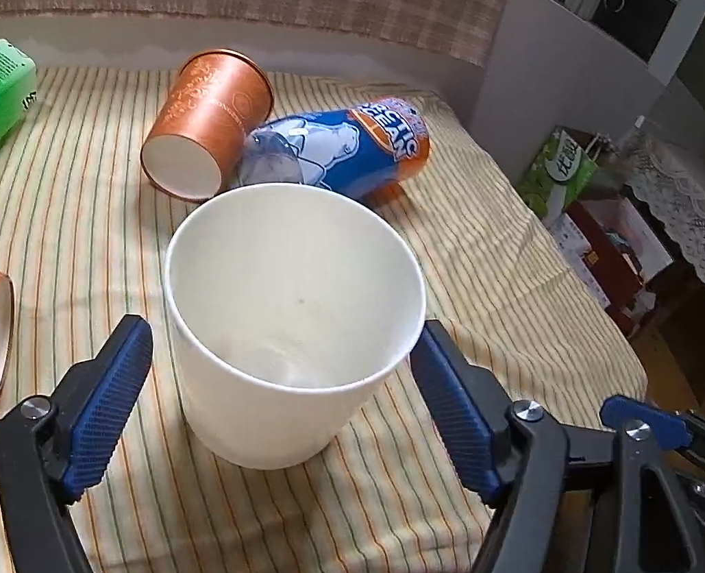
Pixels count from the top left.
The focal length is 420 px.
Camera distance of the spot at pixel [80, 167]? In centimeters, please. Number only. 22.0
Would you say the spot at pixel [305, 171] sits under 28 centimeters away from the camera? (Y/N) Y
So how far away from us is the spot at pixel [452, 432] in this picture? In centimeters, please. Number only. 9.2
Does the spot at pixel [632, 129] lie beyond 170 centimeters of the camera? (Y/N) N
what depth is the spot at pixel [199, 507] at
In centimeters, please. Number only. 14.8
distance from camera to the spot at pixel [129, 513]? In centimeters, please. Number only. 13.4
